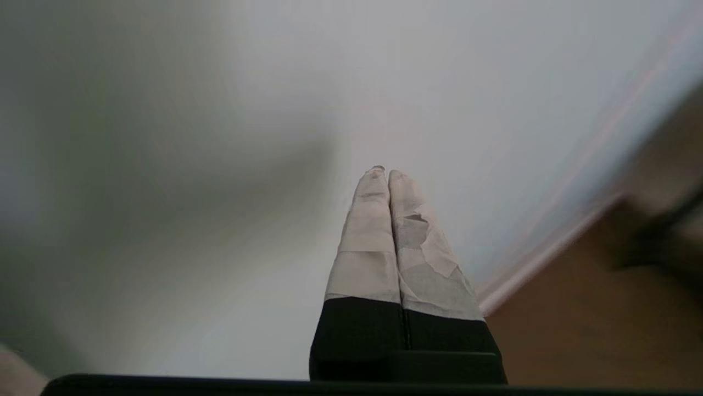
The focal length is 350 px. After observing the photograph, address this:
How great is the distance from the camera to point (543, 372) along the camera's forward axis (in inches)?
35.39

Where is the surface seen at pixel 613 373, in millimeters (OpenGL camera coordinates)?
(684, -458, -922)

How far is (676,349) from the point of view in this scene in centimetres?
99.7

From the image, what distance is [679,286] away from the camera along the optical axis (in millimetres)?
1150

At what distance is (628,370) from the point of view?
934mm

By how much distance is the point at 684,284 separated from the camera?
3.769 feet

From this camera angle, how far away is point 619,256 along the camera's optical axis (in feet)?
3.945

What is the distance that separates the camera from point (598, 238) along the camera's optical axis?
1248 mm

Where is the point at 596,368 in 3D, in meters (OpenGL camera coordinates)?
(0.640, -0.446, -0.924)

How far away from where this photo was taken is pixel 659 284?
115.0 cm

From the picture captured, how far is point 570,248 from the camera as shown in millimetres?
1199

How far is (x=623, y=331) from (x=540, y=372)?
0.317 metres

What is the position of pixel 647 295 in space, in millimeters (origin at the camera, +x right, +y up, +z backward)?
(934, -305, -1112)
